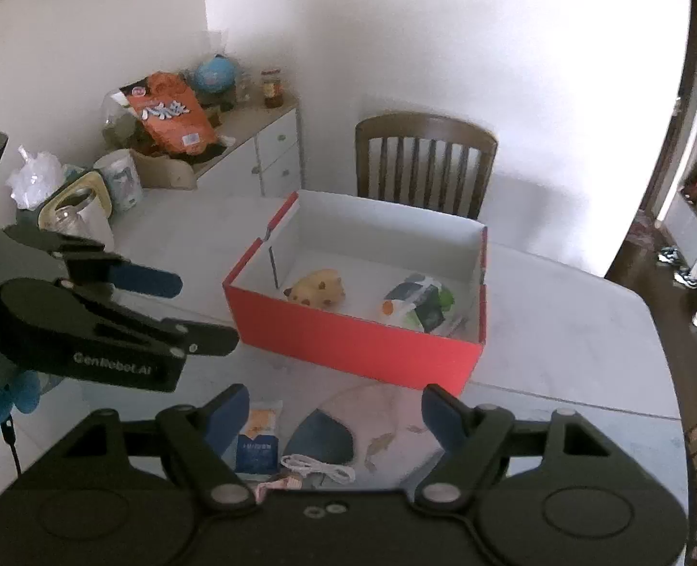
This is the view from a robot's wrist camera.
(1) Nearer to camera: the spot at 74,536, or the spot at 155,166? Format: JSON
Solution: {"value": "spot at 74,536"}
(2) Give me the depth of the spot at 445,411. Use cm. Format: JSON
Solution: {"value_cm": 10.6}
(3) Tell me if the spot at 221,162 is farther away than the spot at 312,158. Format: JSON
Solution: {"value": false}
